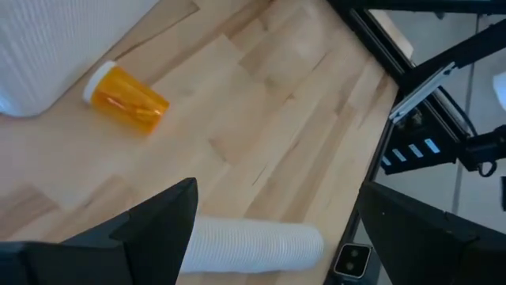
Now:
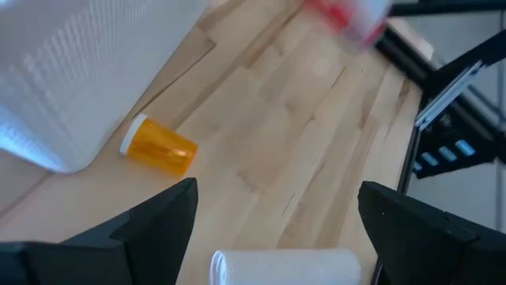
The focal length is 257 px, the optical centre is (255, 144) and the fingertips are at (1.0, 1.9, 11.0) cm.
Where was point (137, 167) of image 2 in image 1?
[100, 118]
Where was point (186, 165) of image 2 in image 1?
[155, 123]
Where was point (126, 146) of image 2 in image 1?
[89, 94]
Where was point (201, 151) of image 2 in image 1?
[172, 111]
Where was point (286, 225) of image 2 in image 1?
[254, 197]
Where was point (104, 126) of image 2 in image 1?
[66, 68]
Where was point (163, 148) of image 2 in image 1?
[132, 103]
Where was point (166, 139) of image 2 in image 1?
[136, 93]
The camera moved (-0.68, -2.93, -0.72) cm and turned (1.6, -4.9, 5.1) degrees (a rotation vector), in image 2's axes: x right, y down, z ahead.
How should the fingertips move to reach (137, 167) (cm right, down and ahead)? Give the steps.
Same point in image 1: (100, 118)
Lens distortion: small
Without the rotation = (100, 118) rotated by (-1.6, 4.9, -5.1) degrees = (127, 139)
Disparity in y = 139 - 167 = -28 px
Pixels from centre = 139 - 144 = -5 px
Depth = (focal length × move down - pixels from centre × move ahead) / disparity = (257 × (-2.93) - (-5) × (-0.72)) / (-28) = (-753.01 - 3.6) / (-28) = -756.61 / (-28) = 27.0 cm
Right of the camera ≈ -12.5 cm
Down from the camera ≈ 2.3 cm
From the fingertips = (right, down, depth) - fingertips = (-12.5, 2.3, 27.0) - (1.0, 1.9, 11.0) = (-13.5, 0.4, 16.0) cm
Would closing now pinch that exact spot? no
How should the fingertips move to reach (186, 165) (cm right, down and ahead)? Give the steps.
Same point in image 1: (155, 123)
Lens distortion: small
Without the rotation = (155, 123) rotated by (-1.6, 4.9, -5.1) degrees = (179, 138)
Disparity in y = 138 - 165 = -27 px
Pixels from centre = 138 - 144 = -6 px
Depth = (focal length × move down - pixels from centre × move ahead) / disparity = (257 × (-2.93) - (-6) × (-0.72)) / (-27) = (-753.01 - 4.32) / (-27) = -757.33 / (-27) = 28.0 cm
Right of the camera = (x - centre x) × depth / focal length = (186 - 255) × 28.0 / 257 = -7.5 cm
Down from the camera = (y - centre y) × depth / focal length = (165 - 144) × 28.0 / 257 = 2.3 cm
From the fingertips = (right, down, depth) - fingertips = (-7.5, 2.3, 28.0) - (1.0, 1.9, 11.0) = (-8.5, 0.4, 17.0) cm
Would closing now pinch that exact spot? no
